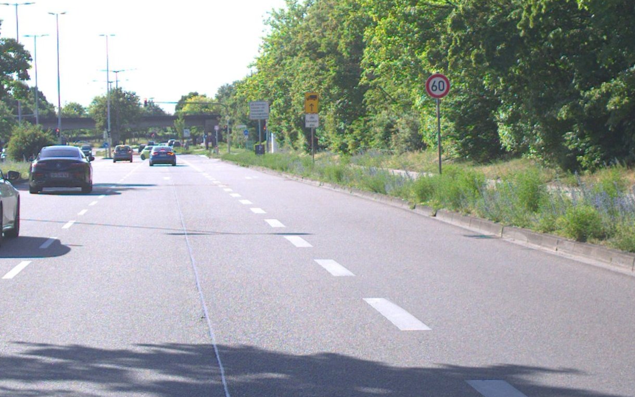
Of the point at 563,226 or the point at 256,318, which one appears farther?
the point at 563,226

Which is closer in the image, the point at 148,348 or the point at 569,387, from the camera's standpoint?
the point at 569,387

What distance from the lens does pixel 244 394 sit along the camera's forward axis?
429 inches

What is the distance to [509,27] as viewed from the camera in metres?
45.1

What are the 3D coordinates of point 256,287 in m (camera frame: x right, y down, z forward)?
(-0.64, 0.92, 18.60)

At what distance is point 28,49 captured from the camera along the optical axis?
71.5 m

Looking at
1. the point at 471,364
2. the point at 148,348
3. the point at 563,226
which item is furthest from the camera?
the point at 563,226

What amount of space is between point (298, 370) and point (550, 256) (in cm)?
1212

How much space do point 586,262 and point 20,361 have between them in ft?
37.6

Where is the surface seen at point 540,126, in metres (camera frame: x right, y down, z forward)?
(6.51, -2.09, 52.31)

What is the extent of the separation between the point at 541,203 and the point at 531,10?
16.2m

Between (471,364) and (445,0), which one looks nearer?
(471,364)

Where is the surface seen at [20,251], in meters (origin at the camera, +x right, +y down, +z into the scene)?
(-4.11, 0.73, 24.58)

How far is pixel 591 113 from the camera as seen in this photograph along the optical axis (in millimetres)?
44584

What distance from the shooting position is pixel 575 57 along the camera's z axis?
49.9 metres

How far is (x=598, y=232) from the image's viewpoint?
2412cm

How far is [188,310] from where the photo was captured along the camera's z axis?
16.0 metres

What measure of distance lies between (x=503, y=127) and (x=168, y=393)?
172 feet

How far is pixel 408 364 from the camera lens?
40.4ft

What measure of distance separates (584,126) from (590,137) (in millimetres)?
2635

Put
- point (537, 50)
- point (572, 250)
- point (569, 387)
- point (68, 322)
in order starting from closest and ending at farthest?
point (569, 387) < point (68, 322) < point (572, 250) < point (537, 50)

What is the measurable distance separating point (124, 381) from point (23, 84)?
6070cm

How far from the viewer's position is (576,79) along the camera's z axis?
156ft
